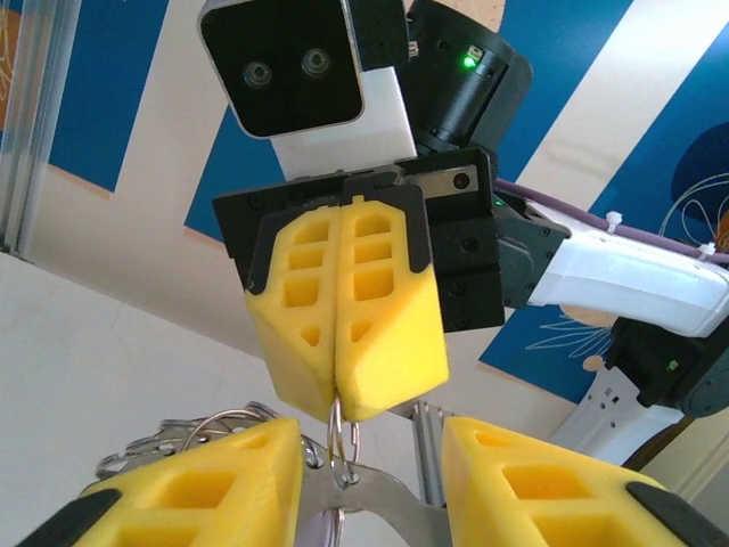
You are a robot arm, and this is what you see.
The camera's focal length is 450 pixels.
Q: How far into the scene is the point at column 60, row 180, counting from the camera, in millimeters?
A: Close to 668mm.
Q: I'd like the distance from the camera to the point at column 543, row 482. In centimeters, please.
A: About 7.2cm from the camera.
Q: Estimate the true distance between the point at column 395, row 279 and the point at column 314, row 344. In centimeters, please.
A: The distance is about 2.5cm.
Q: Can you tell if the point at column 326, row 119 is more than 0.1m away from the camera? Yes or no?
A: Yes.
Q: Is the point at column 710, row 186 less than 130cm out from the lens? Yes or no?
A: Yes.
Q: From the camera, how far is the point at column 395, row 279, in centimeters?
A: The point at column 395, row 279 sits about 10.9cm away.
